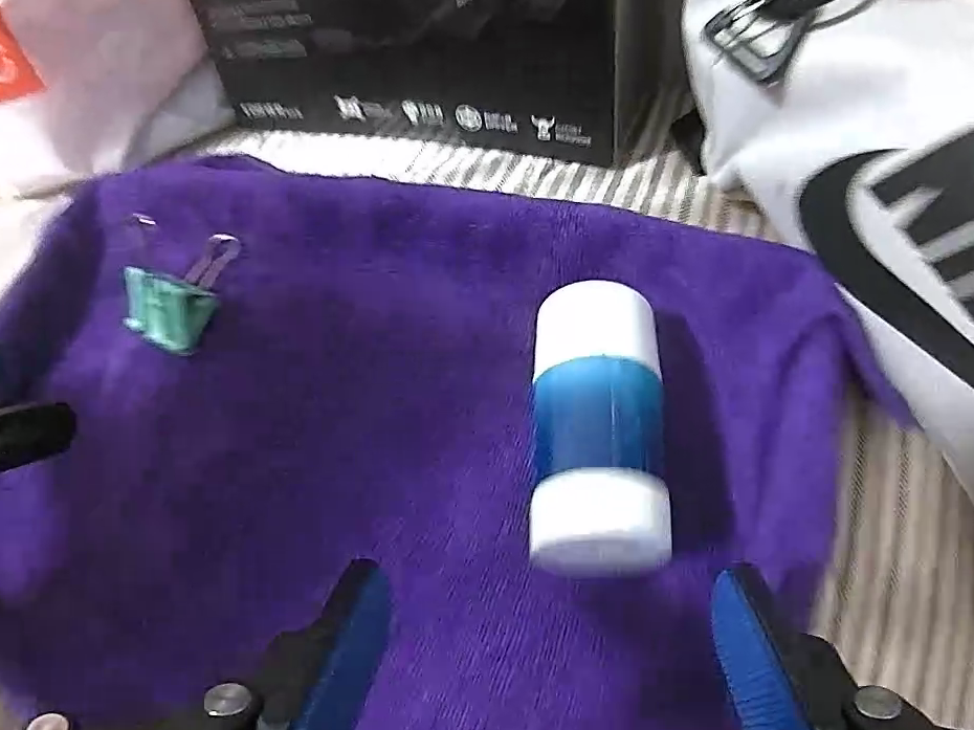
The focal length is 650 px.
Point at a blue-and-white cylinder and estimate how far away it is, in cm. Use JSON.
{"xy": [597, 419], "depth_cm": 16.2}
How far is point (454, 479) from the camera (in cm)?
19.2
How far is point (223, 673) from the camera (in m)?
0.164
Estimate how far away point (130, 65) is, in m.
0.239
